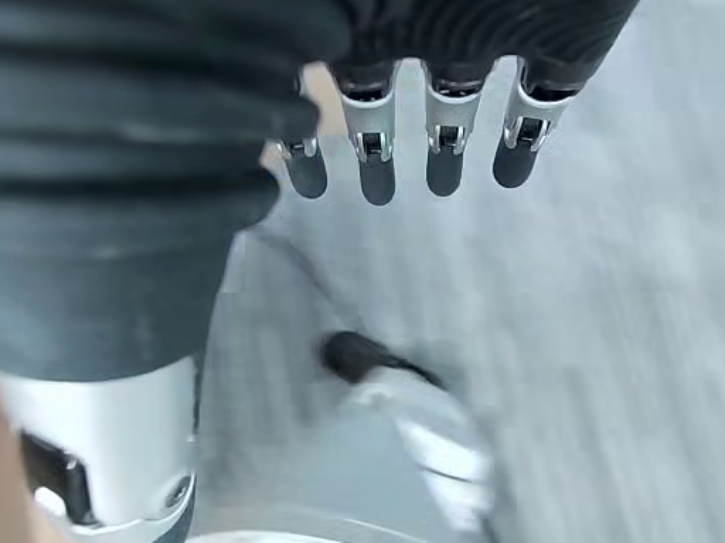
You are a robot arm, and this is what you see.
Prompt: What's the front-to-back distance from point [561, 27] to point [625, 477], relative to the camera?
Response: 17.5 inches

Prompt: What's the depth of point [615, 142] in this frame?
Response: 23.3 inches

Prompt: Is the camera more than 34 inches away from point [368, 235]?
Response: no

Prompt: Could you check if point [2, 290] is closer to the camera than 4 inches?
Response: yes

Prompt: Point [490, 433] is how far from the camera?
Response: 21.3 inches

